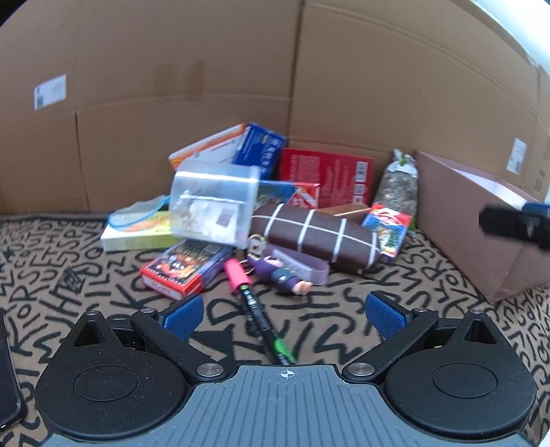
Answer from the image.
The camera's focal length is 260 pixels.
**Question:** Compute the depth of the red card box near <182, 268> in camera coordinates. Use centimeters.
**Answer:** 23.7 centimeters

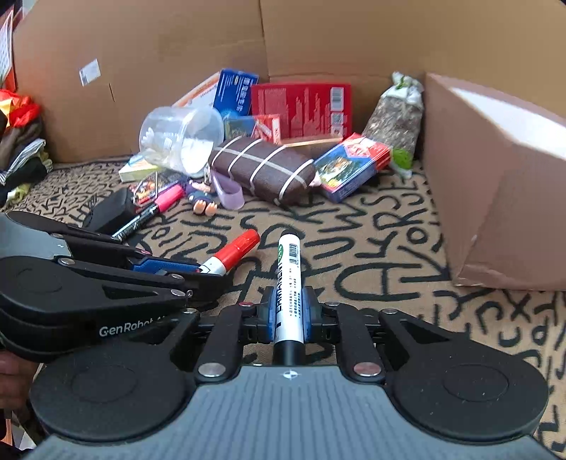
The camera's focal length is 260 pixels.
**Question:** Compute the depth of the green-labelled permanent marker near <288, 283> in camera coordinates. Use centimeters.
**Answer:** 14.0 centimeters

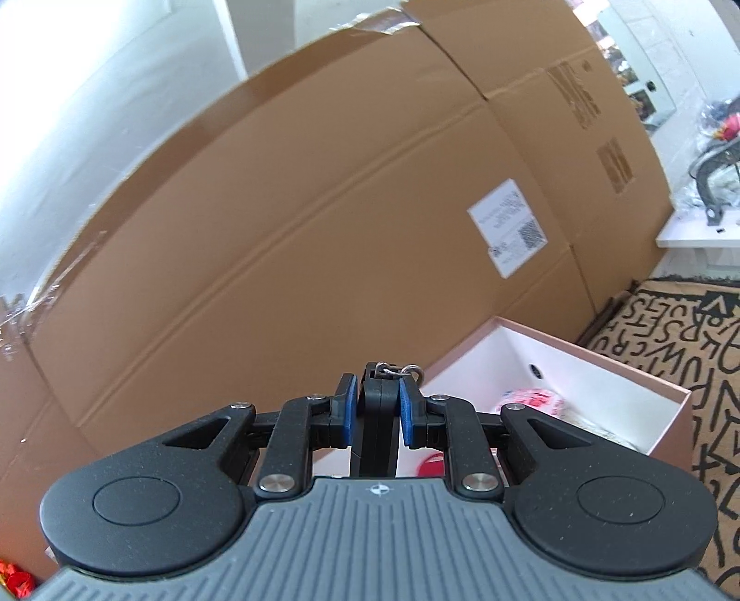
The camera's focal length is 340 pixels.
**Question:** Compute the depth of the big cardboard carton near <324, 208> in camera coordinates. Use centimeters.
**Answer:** 33.6 centimeters

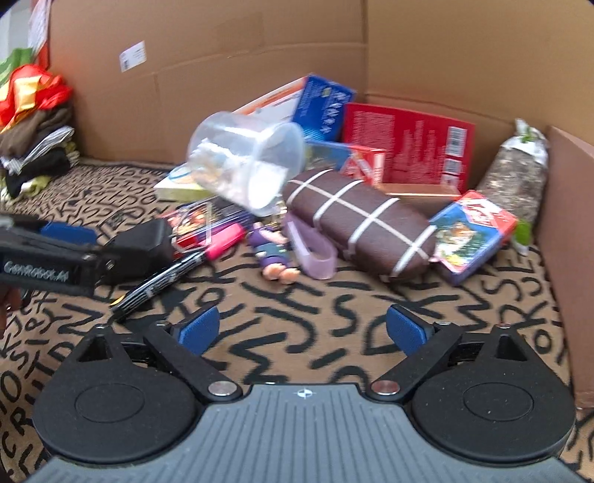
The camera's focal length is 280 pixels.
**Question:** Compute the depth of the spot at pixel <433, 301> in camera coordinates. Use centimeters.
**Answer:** 18.5 centimeters

